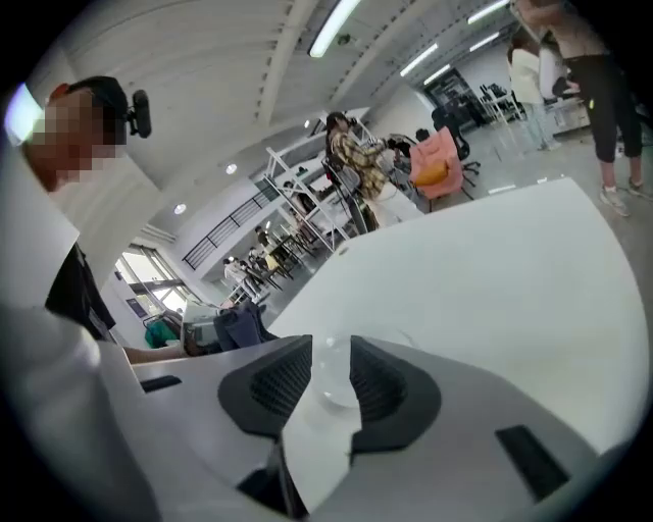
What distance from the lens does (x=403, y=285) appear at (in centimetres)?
28.5

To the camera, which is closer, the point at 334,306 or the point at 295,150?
the point at 334,306

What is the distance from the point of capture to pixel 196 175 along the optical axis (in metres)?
1.757

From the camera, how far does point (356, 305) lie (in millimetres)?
346

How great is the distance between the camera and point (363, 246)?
560 mm

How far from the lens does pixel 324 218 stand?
2.296 m

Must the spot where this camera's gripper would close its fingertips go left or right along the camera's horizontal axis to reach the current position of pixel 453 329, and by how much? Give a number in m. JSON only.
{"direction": "right", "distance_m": 0.168}

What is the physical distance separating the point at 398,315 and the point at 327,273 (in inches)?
15.59

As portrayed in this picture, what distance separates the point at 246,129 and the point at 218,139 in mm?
512

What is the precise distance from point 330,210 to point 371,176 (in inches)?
39.21

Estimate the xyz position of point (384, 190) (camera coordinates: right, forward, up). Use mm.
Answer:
(458, 1193, 596)

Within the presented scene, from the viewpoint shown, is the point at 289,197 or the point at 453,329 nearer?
the point at 453,329

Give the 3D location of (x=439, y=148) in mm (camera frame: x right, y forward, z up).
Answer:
(1452, 1514, 1494)

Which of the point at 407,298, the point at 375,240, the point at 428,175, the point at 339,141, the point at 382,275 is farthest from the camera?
the point at 428,175

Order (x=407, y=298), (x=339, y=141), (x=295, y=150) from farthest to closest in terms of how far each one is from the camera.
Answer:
(x=295, y=150)
(x=339, y=141)
(x=407, y=298)

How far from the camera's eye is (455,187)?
136.9 centimetres

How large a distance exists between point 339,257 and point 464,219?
0.468m

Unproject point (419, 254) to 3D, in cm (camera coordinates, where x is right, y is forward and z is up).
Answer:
(19.9, 31.2, 1.4)

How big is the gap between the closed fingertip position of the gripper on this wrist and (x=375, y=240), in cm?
46.6

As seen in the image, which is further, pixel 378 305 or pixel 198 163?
pixel 198 163

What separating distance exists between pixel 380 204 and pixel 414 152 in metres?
1.423

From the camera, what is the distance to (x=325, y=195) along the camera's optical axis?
2.065 m

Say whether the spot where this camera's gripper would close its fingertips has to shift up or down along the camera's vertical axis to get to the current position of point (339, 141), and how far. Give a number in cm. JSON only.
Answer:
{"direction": "up", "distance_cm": 105.3}

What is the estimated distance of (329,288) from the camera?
0.513m

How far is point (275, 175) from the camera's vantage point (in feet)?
7.333

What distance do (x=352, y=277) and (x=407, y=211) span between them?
1.112 meters

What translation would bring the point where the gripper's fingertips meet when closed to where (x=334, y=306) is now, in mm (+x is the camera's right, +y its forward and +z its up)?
(19, 303, -72)
